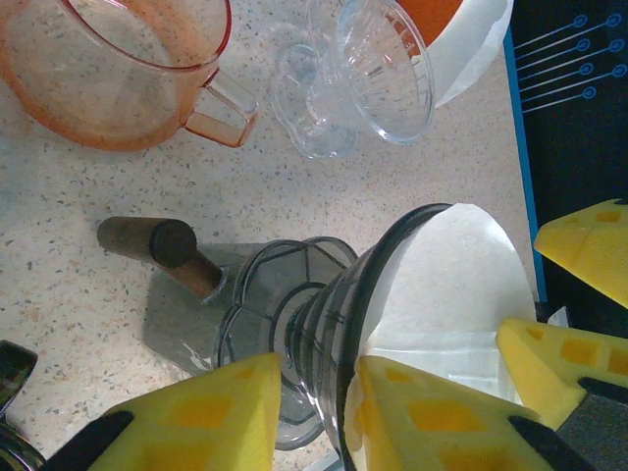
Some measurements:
<question>Estimate the distance that separates the dripper seen at (329, 324) and the filter seen at (456, 280). Answer in metres. Format: JSON</question>
<answer>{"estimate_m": 0.055}</answer>
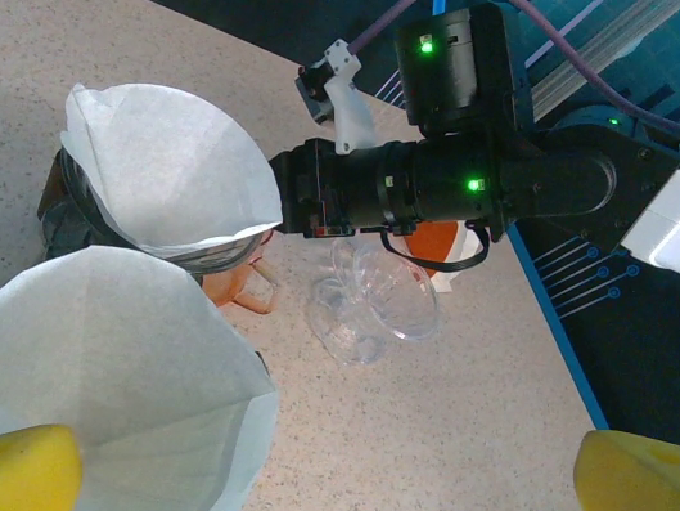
<question>Estimate the distance that separates the spot at (304, 107) and the spot at (388, 281). Answer in metres. Format: JSON</question>
<answer>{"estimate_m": 0.294}</answer>
